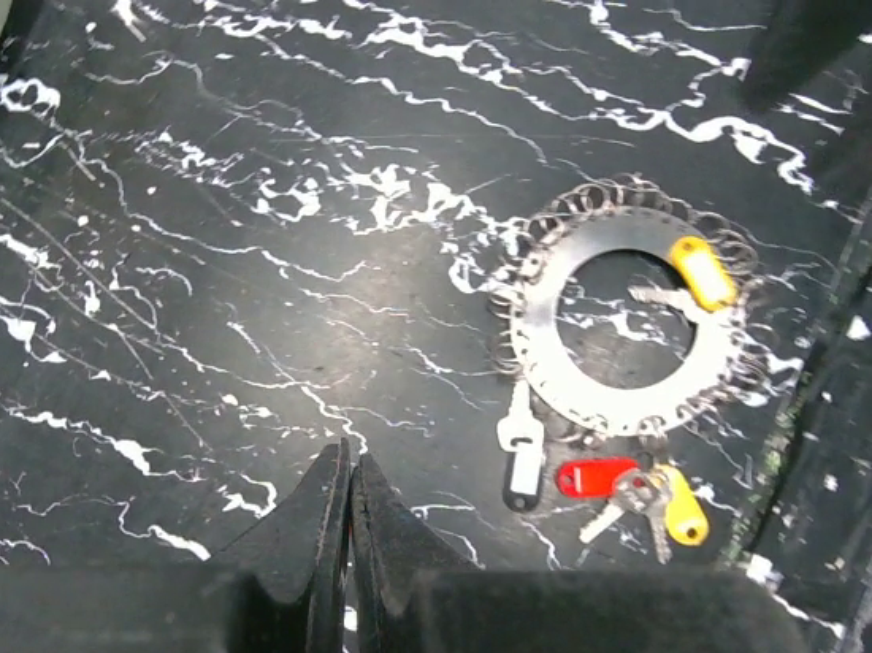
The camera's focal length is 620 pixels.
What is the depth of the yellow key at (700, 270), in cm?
36.7
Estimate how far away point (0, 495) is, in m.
0.384
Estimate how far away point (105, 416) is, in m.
0.386
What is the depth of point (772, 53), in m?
0.185
